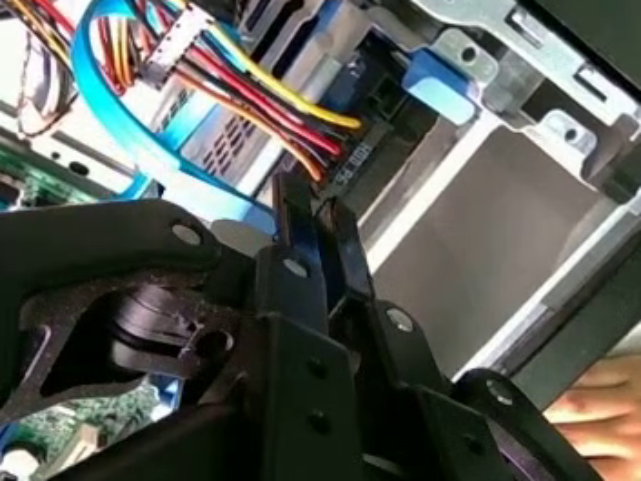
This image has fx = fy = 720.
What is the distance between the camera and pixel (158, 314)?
That's 10.7 cm.

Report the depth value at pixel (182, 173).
I'd estimate 15.3 cm.

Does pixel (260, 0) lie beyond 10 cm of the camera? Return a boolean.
true

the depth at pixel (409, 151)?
Pixel (409, 151) sits about 18.1 cm away.

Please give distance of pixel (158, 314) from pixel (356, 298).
3.9 cm

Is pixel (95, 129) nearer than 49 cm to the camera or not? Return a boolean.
true

